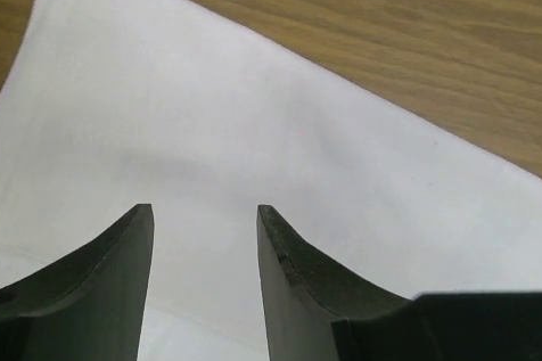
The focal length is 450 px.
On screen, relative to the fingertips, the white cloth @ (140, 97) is higher.
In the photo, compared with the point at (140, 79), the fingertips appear lower.
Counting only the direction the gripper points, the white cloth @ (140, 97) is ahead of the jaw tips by 8.3 centimeters.
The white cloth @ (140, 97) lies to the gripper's left.
